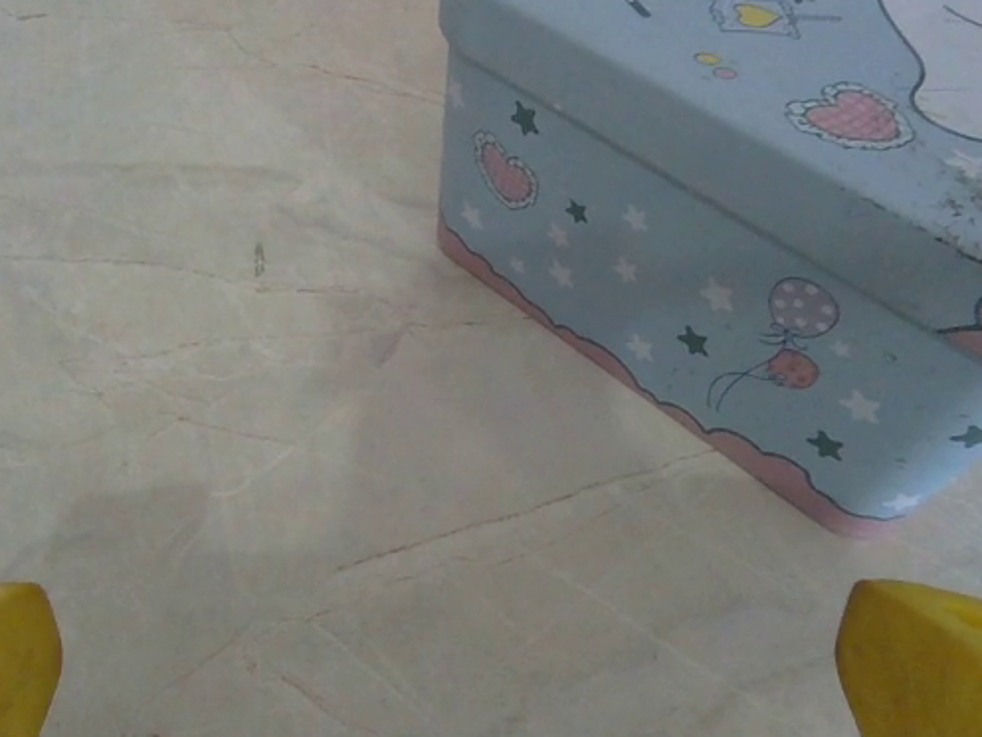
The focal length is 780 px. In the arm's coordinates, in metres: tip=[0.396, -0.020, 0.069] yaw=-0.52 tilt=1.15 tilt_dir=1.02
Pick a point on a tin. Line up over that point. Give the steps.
Tin: pixel (769, 153)
Going straight down, the gripper lands at: (428, 729)
Offset right in the image ~ 0.048 m
Offset up in the image ~ 0.061 m
Image right, in the arm's axes = (cos(yaw), sin(yaw)) = (cos(-0.52), sin(-0.52)) = (0.868, -0.497)
Image up, in the arm's axes = (-sin(yaw), cos(yaw)) = (0.497, 0.868)
Move = offset right * image right + offset up * image up = 0.048 * (0.868, -0.497) + 0.061 * (0.497, 0.868) = (0.072, 0.029) m
New position = tip + move = (0.396, -0.020) + (0.072, 0.029) = (0.468, 0.009) m
Length of the move = sqrt(0.072**2 + 0.029**2) = 0.078 m
Lined up before moving (within 0.02 m)? 0.078 >= 0.02, so no
